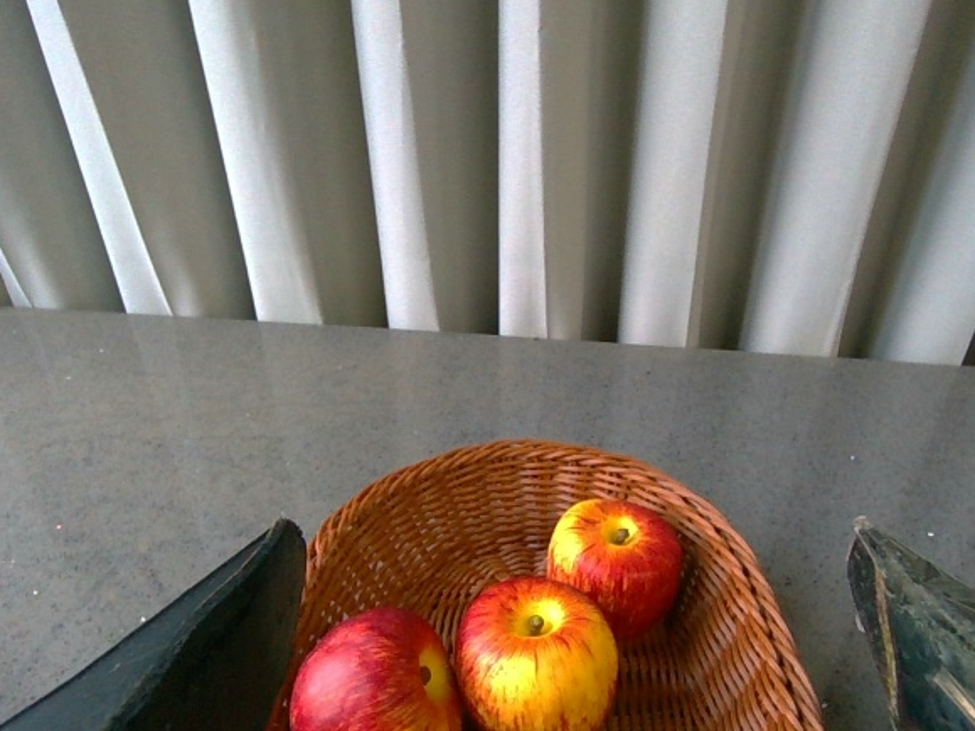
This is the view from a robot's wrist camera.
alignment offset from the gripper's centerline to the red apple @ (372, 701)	60 millimeters left, 153 millimeters down
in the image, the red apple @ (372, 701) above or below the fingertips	below
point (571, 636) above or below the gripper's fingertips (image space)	below
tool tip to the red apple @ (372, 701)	185 millimeters
